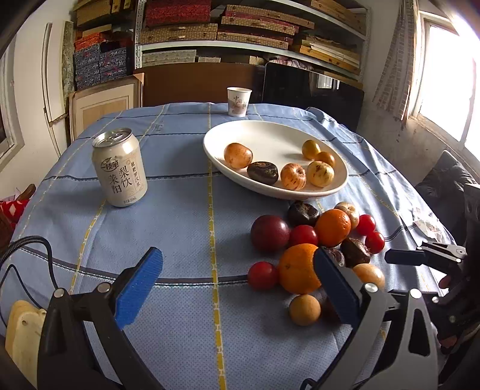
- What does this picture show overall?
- A black gripper reaches toward a cloth-covered table holding loose round fruit, an oval plate with more fruit, a drink can and a cup, with shelves of stacked boxes behind.
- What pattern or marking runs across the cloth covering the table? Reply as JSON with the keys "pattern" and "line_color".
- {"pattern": "stripes", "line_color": "yellow"}
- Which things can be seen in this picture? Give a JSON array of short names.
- ["table", "tablecloth", "drink can", "cup", "oval plate", "fruit", "shelves", "stacked boxes", "curtain", "window", "black gripper"]
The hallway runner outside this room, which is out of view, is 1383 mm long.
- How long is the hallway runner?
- 1383 mm
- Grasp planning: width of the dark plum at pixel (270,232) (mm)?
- 40 millimetres
